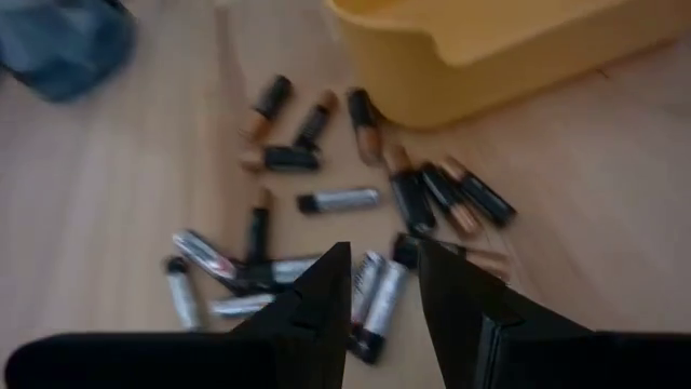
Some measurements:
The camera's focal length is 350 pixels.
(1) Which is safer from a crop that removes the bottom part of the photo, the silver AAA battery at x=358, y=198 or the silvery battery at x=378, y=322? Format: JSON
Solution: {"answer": "the silver AAA battery"}
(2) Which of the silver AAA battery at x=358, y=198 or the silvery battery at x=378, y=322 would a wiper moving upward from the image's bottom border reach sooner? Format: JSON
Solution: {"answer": "the silvery battery"}
